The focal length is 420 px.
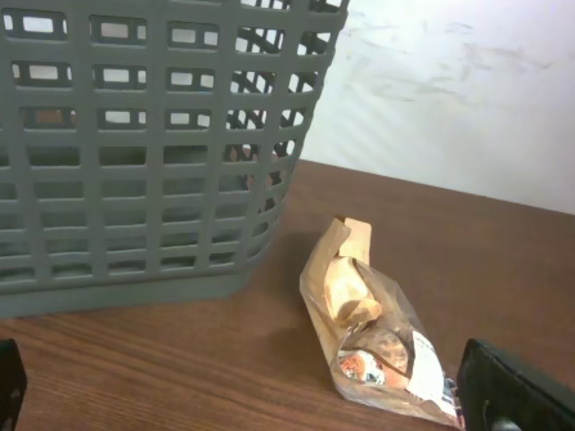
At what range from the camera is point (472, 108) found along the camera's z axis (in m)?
0.568

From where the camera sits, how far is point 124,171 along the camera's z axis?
23.5 cm

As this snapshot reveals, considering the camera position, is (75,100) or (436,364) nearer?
(75,100)

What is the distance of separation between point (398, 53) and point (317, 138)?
15.3 centimetres

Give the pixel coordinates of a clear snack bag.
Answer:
[372, 318]

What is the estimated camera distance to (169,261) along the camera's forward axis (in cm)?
31.1

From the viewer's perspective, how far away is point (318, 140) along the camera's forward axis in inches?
24.21

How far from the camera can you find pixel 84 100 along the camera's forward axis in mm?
199

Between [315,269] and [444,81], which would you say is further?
[444,81]

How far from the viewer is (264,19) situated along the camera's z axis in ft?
0.682

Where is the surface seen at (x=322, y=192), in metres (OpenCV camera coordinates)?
(0.044, -0.030, 0.552)

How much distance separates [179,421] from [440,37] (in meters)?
0.511

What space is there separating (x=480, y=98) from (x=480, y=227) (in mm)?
167

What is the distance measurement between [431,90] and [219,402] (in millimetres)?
468

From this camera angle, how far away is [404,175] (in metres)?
0.628

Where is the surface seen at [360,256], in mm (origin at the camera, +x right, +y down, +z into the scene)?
(69, 39, 409)

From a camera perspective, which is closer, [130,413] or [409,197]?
[130,413]

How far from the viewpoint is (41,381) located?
0.258m
